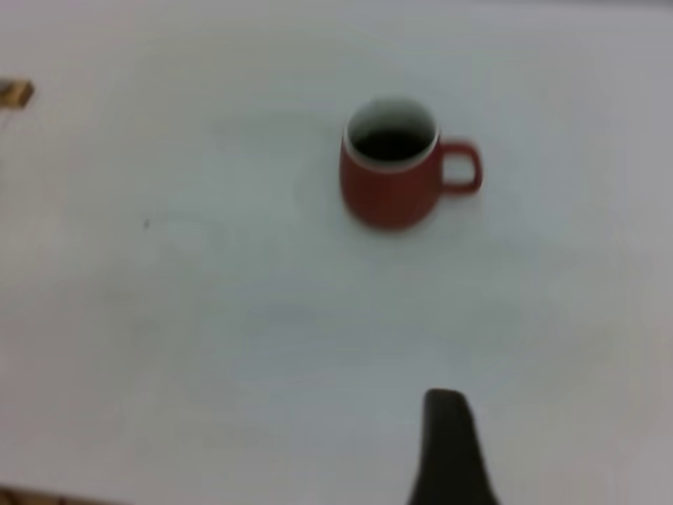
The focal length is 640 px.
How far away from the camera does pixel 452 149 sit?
0.57m

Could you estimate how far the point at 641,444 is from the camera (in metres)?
0.50

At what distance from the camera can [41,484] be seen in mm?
498

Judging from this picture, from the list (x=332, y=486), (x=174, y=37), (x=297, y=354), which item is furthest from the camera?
(x=174, y=37)

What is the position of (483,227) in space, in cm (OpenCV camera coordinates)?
(14.3, -2.8, 60.1)

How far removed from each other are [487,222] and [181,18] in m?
0.44

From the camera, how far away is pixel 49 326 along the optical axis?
0.57 metres

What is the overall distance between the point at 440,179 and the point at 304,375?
8.18 inches

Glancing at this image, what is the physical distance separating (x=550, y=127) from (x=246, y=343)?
378 mm

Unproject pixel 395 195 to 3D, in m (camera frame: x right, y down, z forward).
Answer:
(0.055, -0.053, 0.535)

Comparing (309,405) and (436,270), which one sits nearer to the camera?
(309,405)

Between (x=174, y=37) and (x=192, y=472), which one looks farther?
(x=174, y=37)

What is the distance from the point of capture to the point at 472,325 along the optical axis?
551 mm

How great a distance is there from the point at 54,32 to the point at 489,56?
0.51m

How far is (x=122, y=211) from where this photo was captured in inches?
24.65

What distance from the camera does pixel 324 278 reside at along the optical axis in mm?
581

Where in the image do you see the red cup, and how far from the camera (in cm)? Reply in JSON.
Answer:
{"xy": [391, 180], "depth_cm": 51.8}

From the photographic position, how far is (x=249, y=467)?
1.637 feet
